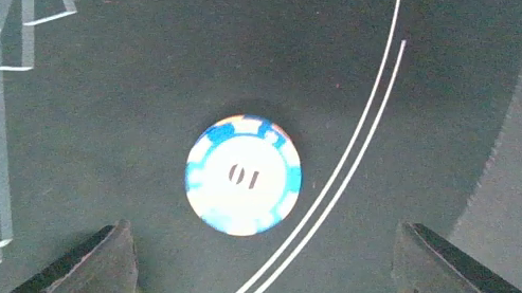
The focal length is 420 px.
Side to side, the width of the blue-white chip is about 4.1cm.
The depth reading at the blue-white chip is 14.8cm.
